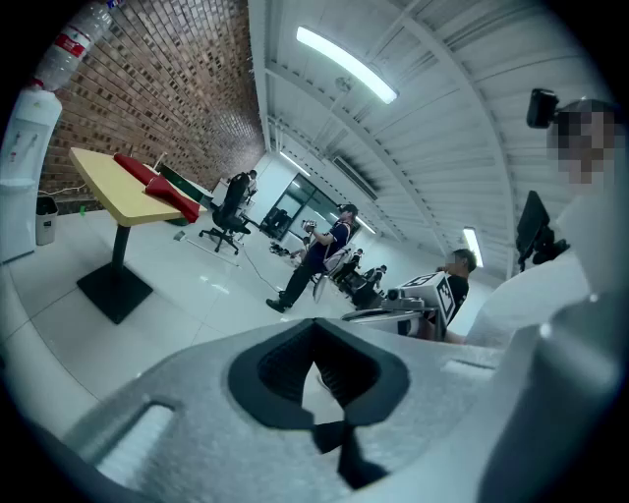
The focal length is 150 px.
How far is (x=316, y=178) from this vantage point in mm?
4636

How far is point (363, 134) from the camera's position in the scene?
6.598 feet

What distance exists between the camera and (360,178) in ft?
10.37

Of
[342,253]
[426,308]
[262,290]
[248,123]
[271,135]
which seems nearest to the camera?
[426,308]

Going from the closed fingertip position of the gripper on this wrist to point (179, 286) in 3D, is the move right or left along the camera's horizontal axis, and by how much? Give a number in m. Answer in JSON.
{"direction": "left", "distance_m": 1.181}

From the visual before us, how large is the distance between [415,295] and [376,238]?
5212mm

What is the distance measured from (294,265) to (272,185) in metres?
2.74

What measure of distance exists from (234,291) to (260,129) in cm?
390.4

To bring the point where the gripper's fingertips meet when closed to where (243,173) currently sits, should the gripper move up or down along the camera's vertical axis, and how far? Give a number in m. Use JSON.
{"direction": "up", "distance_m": 1.112}

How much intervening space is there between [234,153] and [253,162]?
1.59 meters

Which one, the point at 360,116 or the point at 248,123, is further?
the point at 248,123

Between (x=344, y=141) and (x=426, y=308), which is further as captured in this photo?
(x=344, y=141)

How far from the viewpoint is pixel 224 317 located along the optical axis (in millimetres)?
1119

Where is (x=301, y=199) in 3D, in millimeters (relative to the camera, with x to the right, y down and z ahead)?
(-438, -1541, 4670)

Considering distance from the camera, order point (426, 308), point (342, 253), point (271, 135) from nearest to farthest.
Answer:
point (426, 308), point (342, 253), point (271, 135)

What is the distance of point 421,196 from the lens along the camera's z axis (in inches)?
102.95

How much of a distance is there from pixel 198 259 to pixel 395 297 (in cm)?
198.0

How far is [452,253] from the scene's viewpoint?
3.42m

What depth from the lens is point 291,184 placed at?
455.4cm

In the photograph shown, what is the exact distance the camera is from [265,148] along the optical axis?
14.519ft

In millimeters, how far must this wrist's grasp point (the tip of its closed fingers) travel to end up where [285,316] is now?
1868

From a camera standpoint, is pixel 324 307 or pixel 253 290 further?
pixel 324 307

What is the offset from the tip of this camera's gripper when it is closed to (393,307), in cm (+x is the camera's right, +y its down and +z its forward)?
(11.3, 4.0, 9.4)

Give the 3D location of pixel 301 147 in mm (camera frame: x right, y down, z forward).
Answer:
(-390, -2877, 3814)

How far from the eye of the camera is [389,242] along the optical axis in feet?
15.48

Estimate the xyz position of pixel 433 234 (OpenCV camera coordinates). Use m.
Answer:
(2.920, -0.322, 3.075)

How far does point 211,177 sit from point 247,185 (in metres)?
1.64
